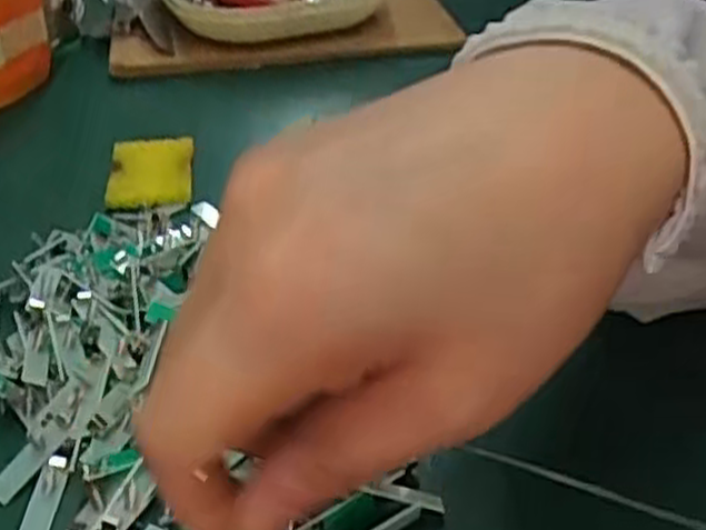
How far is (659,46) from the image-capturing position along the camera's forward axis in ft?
0.601

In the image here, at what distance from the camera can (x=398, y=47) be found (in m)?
0.535

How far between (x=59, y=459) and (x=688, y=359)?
0.221 m

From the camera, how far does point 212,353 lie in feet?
0.530

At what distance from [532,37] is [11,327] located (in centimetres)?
21.7

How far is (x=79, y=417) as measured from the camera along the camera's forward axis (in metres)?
0.272

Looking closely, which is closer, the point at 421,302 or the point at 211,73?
the point at 421,302

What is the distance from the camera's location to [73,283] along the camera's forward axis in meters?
0.329

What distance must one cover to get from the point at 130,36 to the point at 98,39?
25 millimetres

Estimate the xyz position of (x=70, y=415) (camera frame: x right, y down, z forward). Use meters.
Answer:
(-0.089, 0.048, 0.273)

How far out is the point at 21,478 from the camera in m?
0.261

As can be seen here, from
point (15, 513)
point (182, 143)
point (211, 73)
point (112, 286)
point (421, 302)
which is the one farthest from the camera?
point (211, 73)

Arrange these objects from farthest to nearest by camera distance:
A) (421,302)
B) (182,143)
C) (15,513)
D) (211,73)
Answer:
(211,73)
(182,143)
(15,513)
(421,302)

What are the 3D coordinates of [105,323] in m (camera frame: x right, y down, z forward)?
(-0.087, 0.021, 0.305)

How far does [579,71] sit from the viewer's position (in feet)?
0.601

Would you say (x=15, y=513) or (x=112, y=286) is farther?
(x=112, y=286)

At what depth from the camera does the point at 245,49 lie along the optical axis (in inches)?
20.76

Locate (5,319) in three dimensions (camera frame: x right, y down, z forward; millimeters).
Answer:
(-131, 20, 323)

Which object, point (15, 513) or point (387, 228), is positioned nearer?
point (387, 228)

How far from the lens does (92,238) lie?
35.5cm

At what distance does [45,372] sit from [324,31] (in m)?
0.318

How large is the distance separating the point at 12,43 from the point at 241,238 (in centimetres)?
35.7
